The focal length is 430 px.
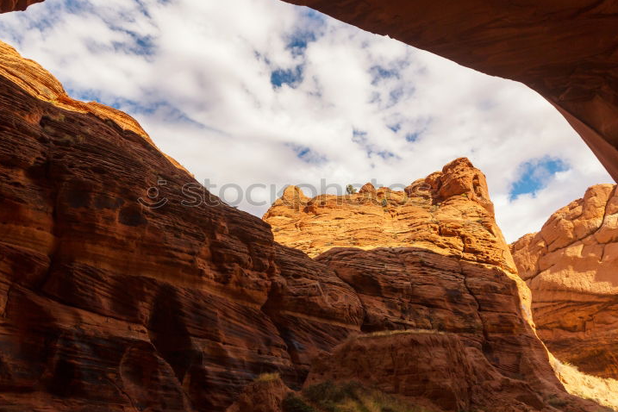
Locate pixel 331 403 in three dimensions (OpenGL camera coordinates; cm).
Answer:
(80, -738, -1640)

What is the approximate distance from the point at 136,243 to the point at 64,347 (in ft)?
14.9

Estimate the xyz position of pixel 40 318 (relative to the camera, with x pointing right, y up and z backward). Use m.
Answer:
(-7.87, -3.30, -12.32)

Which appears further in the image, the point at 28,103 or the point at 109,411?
the point at 28,103

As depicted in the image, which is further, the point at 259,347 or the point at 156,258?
the point at 259,347

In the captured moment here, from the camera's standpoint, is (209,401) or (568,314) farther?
(568,314)

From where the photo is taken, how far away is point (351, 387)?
59.2 feet

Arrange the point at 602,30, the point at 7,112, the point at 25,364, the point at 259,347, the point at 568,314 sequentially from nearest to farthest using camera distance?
the point at 602,30
the point at 25,364
the point at 7,112
the point at 259,347
the point at 568,314

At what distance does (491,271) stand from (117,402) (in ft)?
90.8

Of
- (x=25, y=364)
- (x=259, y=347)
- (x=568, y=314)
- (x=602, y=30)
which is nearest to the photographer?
(x=602, y=30)

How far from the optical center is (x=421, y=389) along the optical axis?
1885 centimetres

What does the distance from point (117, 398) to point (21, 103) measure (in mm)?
11252

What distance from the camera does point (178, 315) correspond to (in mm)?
16317

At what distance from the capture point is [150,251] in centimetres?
1617

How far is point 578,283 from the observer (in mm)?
51207

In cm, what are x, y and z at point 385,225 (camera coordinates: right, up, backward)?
(679, -172, -3926)

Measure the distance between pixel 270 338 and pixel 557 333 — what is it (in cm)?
4398

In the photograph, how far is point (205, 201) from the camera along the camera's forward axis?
20215 mm

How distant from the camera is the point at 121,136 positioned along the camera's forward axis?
21967 mm

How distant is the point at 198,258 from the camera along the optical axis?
17.9m

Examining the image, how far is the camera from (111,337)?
13.4m

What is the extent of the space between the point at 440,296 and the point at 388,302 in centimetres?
398

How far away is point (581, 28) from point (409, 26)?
185cm
